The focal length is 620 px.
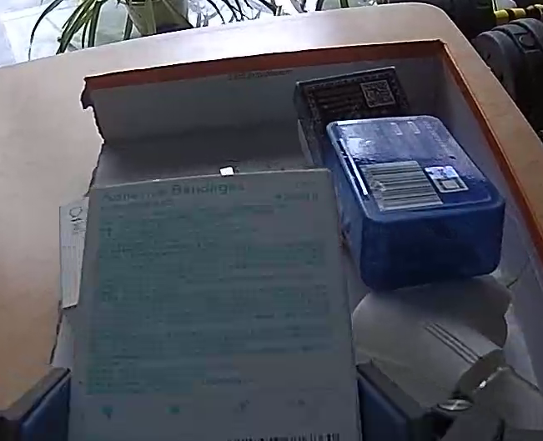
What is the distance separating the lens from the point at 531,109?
0.888 m

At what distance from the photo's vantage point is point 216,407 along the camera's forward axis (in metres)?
0.118

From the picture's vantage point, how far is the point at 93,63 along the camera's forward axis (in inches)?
19.26

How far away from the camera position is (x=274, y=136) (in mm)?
382

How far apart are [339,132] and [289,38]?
230mm

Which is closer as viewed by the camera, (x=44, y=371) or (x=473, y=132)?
(x=44, y=371)

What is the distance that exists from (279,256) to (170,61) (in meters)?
0.374

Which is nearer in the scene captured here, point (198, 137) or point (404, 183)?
point (404, 183)

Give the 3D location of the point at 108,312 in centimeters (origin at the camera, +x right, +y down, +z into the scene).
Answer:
(-3.5, 2.0, 12.9)

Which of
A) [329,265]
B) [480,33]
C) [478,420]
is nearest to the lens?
[478,420]

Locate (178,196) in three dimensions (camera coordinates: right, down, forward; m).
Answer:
(-0.022, -0.006, 0.147)

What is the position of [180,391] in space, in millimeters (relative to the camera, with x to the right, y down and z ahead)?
(-18, 34, 119)

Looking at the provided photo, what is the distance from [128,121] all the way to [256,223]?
27.2 cm

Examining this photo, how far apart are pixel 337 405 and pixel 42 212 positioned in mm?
289

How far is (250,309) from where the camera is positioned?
13.0 centimetres

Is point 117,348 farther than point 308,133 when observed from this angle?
No

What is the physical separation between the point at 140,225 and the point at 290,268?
3.6cm

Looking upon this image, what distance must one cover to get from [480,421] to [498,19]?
44.05 inches

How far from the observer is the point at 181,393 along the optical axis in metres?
0.119

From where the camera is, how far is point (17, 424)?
0.096 metres

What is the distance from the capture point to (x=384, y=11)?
0.509 metres

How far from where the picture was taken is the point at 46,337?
0.292 m

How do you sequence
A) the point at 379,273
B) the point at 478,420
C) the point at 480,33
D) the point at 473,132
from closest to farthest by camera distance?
the point at 478,420
the point at 379,273
the point at 473,132
the point at 480,33
